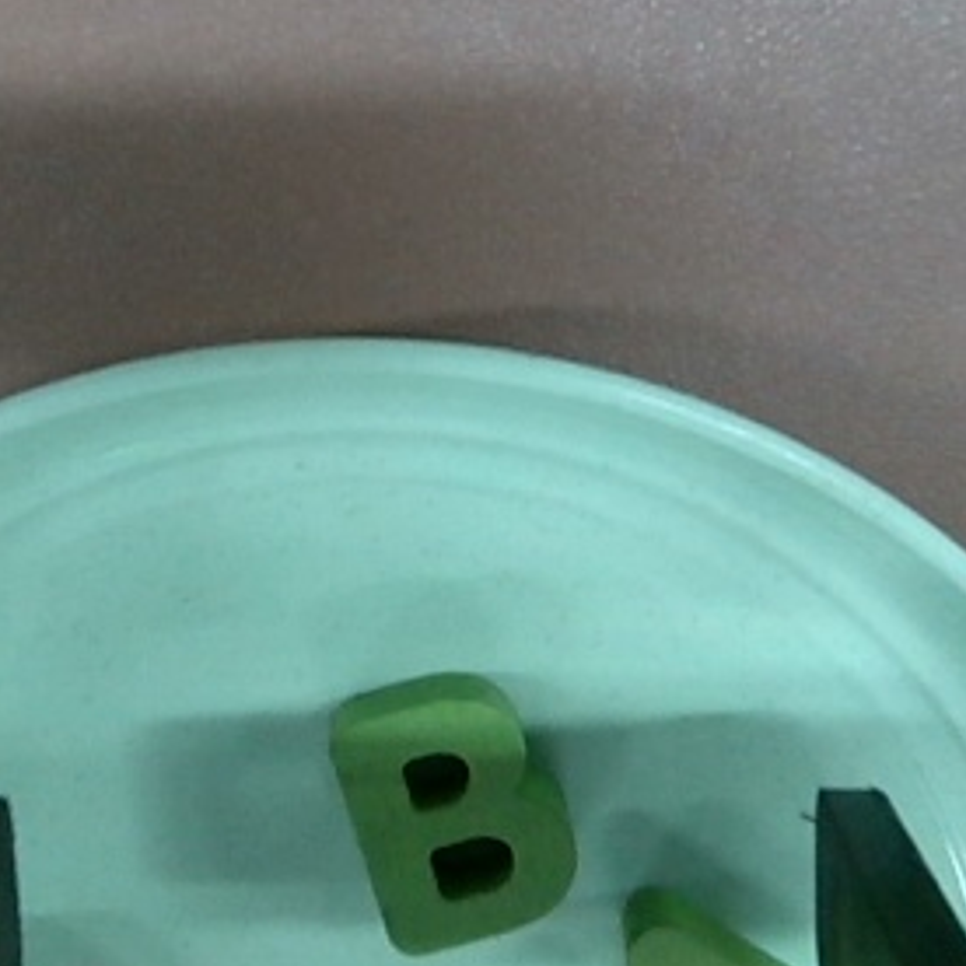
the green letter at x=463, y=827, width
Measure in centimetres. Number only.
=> 2.3
